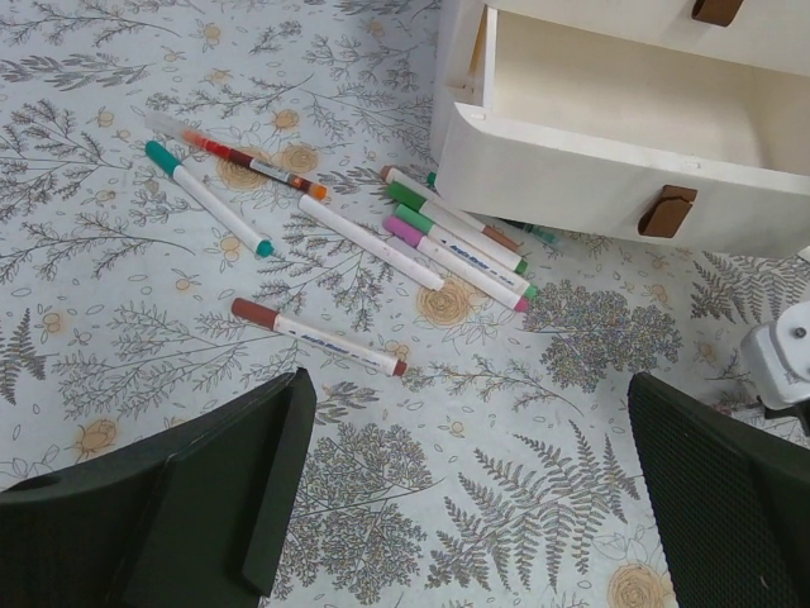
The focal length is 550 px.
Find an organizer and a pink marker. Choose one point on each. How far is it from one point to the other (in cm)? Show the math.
Organizer: pixel (642, 120), depth ≈ 39.4 cm
Pink marker: pixel (396, 227), depth ≈ 41.0 cm
Gap across the image ≈ 19.5 cm
Depth gap = 41.0 - 39.4 = 1.6 cm
Total distance = √(gap across the image² + depth gap²) = √(19.5² + 1.6²) = 19.6 cm
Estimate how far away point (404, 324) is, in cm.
39.0
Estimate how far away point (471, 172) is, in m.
0.309
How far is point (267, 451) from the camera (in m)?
0.116
